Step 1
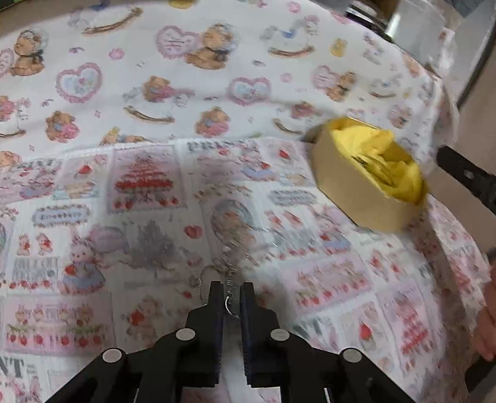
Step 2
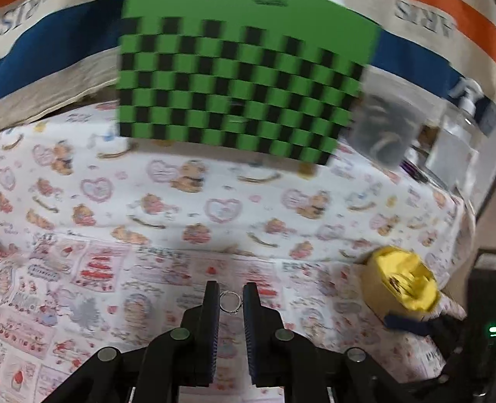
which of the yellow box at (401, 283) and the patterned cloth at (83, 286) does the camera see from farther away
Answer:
yellow box
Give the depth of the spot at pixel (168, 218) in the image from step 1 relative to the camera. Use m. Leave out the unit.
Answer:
0.146
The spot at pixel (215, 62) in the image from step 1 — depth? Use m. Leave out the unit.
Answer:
0.153
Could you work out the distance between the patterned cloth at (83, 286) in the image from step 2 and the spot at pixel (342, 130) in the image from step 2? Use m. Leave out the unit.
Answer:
0.278
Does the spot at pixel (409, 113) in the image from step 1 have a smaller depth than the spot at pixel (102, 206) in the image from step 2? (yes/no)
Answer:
no
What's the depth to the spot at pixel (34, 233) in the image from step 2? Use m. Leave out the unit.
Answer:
0.219
